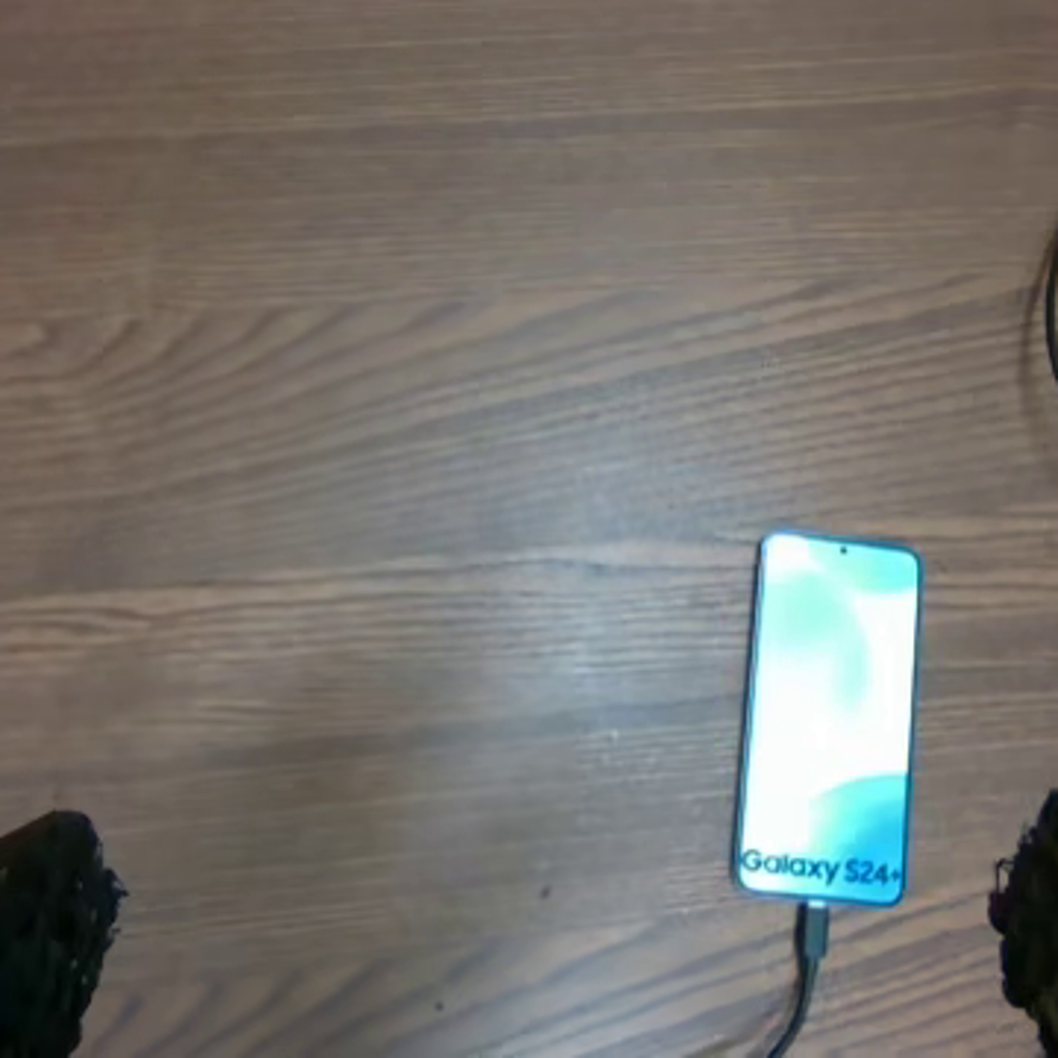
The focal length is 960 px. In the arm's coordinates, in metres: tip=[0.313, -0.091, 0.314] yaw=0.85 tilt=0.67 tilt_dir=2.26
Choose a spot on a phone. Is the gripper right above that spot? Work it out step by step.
Phone: pixel (824, 803)
Going straight down, the gripper lands at: (475, 756)
Error right in the image ≈ 0.151 m
Error up in the image ≈ -0.019 m
Image right, in the arm's axes = (cos(yaw), sin(yaw)) = (cos(0.85), sin(0.85)) = (0.660, 0.751)
Image up, in the arm's axes = (-sin(yaw), cos(yaw)) = (-0.751, 0.660)
Move = error right × image right + error up × image up = 0.151 × (0.660, 0.751) + (-0.019) × (-0.751, 0.660) = (0.114, 0.101) m
Target = tip + move = (0.313, -0.091) + (0.114, 0.101) = (0.427, 0.010) m
Length of the move = √(0.114² + 0.101²) = 0.152 m
Lined up (within 0.02 m)? 0.152 ≥ 0.02, so no
